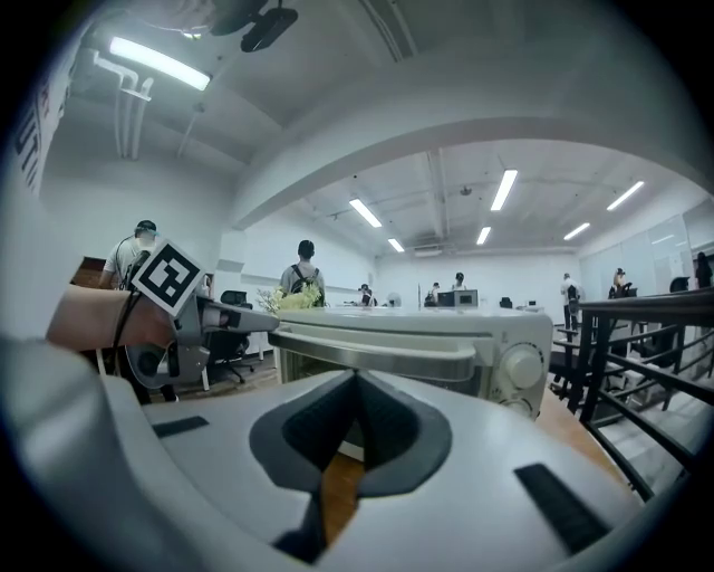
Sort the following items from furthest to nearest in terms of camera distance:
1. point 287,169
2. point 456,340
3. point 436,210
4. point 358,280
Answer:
point 358,280
point 436,210
point 287,169
point 456,340

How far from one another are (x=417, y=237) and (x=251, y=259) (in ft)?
16.878

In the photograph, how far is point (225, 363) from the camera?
199.6cm

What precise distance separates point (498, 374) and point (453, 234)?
6089mm

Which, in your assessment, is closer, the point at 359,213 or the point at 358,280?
the point at 359,213

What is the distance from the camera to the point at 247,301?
2.499 metres

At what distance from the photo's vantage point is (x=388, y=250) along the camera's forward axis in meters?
6.119

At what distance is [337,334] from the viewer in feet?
0.778

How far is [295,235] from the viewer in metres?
3.342

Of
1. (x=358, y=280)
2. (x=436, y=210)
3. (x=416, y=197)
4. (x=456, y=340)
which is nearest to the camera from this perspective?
(x=456, y=340)

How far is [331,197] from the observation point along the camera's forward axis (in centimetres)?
338.9

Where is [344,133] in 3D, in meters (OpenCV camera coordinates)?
(-0.137, -1.307, 1.138)

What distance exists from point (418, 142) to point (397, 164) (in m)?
2.034

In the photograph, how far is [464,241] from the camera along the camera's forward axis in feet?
16.225

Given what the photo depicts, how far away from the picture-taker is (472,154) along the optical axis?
7.287 feet

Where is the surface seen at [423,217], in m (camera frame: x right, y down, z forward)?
(1.778, -1.961, 4.384)

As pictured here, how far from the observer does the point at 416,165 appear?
2.594 meters

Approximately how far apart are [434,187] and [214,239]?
13.610 feet

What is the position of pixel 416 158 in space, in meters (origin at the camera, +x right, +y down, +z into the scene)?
(0.976, -2.230, 2.418)

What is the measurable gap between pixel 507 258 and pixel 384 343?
6.211 metres

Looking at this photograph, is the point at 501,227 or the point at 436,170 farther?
the point at 501,227

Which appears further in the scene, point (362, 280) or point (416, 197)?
point (362, 280)

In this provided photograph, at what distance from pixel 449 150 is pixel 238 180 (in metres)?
3.591
